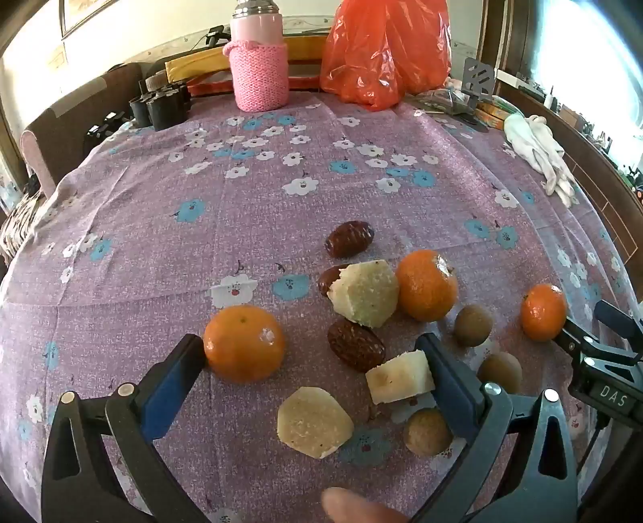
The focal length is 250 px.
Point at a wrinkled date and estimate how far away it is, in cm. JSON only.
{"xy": [356, 349], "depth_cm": 9.9}
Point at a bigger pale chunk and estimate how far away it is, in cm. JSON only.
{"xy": [363, 291], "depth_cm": 9.9}
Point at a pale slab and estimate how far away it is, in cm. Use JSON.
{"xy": [314, 421], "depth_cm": 7.9}
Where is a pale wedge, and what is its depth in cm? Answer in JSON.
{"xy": [399, 376], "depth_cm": 8.1}
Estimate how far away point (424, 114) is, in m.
0.261
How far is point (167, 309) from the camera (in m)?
0.122
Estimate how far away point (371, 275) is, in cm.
10.2
